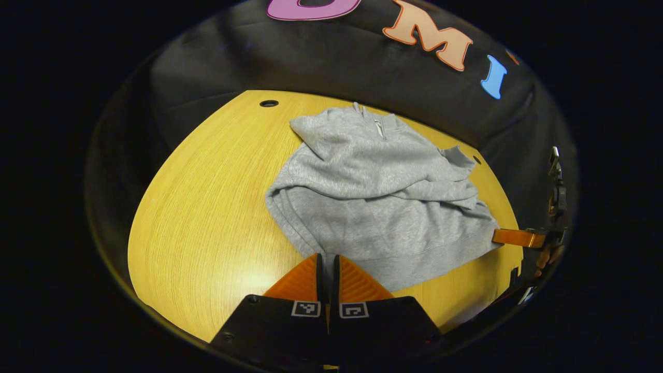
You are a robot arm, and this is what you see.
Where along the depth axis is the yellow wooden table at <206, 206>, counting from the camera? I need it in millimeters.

182 mm

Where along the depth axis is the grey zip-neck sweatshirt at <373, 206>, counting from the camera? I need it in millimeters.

223 mm

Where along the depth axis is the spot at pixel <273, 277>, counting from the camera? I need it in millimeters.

152 mm

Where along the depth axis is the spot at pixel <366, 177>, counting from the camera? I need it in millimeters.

220 mm

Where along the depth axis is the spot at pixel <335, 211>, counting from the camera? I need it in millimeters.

205 mm

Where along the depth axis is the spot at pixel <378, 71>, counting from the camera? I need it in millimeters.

365 mm

